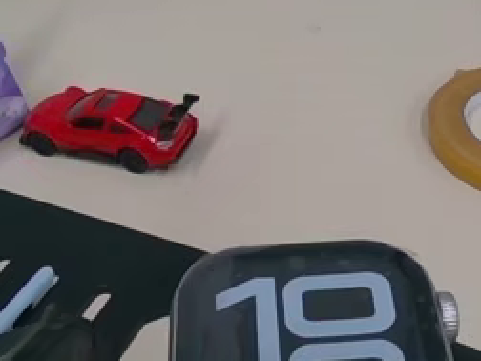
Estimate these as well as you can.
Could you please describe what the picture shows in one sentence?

The picture shows a red toy car with a rear spoiler and a yellowish-brown roll of tape on a pale surface, with a dark watch displaying large pale blue digits in the foreground.

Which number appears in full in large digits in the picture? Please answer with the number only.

10

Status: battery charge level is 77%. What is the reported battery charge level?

The reported battery charge level is 77%.

From where this photo was taken, how far away is the red toy car at column 107, row 125 in millimetres?

396 millimeters

Would you mind estimating how wide the red toy car at column 107, row 125 is in millimetres?

38 millimeters

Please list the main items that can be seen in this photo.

Red toy car, digital watch, roll of tape

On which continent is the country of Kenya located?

Kenya is located in Africa.

